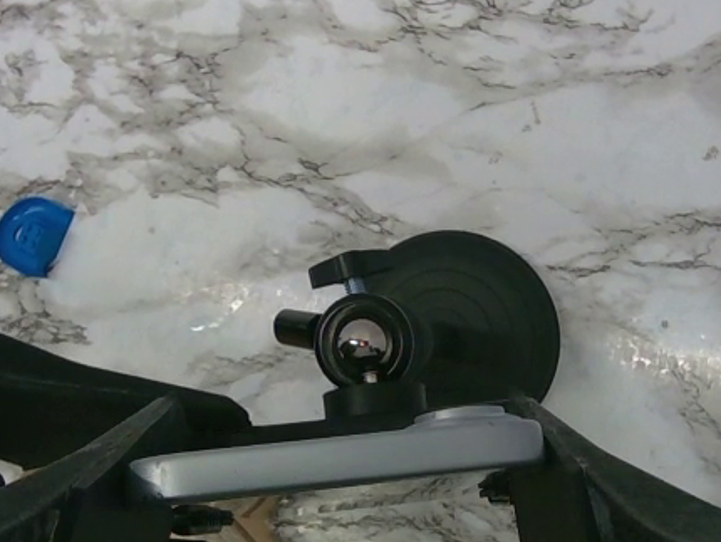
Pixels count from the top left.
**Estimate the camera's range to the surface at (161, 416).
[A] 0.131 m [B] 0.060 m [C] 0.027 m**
A

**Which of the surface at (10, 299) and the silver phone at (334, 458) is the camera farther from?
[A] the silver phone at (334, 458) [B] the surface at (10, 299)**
B

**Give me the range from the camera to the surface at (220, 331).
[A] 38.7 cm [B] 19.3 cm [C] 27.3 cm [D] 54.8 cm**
A

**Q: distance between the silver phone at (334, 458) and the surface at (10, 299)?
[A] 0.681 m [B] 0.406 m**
B

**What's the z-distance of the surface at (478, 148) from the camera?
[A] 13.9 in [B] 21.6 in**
A

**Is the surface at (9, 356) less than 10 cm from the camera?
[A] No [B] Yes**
A

